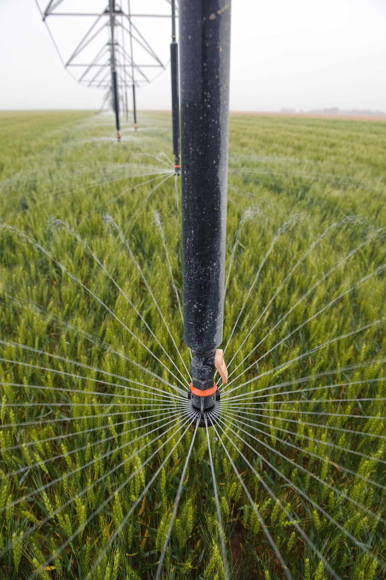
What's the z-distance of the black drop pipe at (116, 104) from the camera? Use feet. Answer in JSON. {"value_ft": 12.2}
